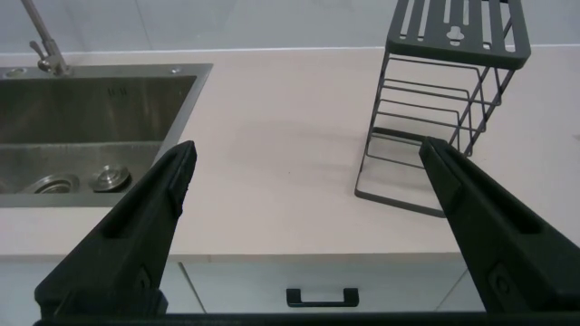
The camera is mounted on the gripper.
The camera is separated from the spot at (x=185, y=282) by 38.8 centimeters.
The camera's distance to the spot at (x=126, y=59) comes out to 70.3 centimeters.
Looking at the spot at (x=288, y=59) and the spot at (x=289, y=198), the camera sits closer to the spot at (x=289, y=198).
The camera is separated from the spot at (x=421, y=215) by 36.4 centimeters.
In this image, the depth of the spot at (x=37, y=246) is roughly 33.8 centimeters.
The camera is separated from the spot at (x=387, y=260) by 33.2 centimeters.
